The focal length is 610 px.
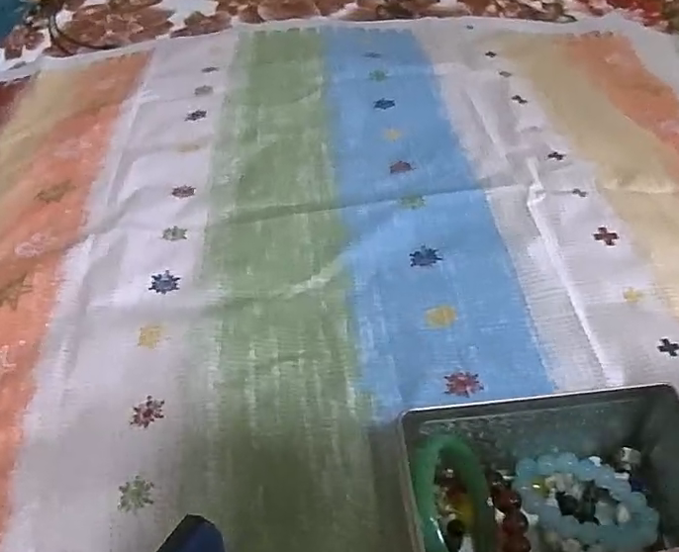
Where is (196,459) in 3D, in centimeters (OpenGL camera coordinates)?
(-7.9, -9.4, -30.8)

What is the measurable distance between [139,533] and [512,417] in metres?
0.194

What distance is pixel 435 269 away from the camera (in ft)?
1.372

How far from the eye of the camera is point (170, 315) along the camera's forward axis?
39.4cm

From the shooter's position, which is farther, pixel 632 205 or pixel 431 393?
pixel 632 205

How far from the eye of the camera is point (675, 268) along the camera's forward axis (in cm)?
40.5

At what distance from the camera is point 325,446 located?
315mm

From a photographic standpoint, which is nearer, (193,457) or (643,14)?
(193,457)

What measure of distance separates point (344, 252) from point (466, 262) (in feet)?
0.284

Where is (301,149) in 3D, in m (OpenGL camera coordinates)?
(-0.036, 0.113, -0.538)

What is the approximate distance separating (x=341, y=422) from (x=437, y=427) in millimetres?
78

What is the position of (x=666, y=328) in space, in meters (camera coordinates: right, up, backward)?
(0.216, -0.032, -0.361)

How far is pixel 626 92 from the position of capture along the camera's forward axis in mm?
632

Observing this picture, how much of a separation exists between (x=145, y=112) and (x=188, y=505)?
0.444 meters

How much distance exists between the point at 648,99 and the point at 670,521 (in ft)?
1.770

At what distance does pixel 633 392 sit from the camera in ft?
0.856

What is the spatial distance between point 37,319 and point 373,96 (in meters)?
0.383

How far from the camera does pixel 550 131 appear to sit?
0.549 meters

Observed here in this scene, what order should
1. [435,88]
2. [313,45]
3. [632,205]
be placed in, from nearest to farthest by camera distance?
[632,205]
[435,88]
[313,45]

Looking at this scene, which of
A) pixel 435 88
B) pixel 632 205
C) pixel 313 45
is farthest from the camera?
pixel 313 45

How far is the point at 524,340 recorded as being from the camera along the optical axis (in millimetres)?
365

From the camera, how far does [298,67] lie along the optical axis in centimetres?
65.9

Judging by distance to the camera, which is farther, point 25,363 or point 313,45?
point 313,45
